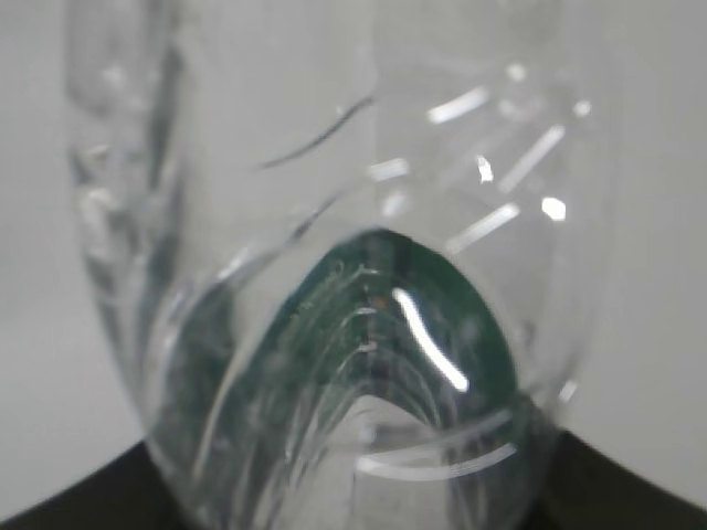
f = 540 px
**What's the range from the camera to the spot at pixel (70, 64)? (Unit: mm) Roughly is fine.**
Depth: 259 mm.

**please estimate depth for the spot at pixel (76, 325)
(Unit: mm) Roughly is fine.**
It's roughly 317 mm from the lens.

**Camera-to-spot at pixel (46, 222) range? (Unit: mm) Roughly is fine.**
Looks like 275 mm.

**Straight-line distance, the spot at pixel (46, 222) to the spot at pixel (651, 160)? (Unit: mm) Roughly is fine.**
approx 307 mm

**How far back from the lens is the spot at pixel (622, 437)? (Unit: mm) Roughly is fine.**
Close to 269 mm.

**depth from camera for the spot at pixel (23, 306)
(Unit: mm) Roughly is fine.**
It's about 273 mm away.

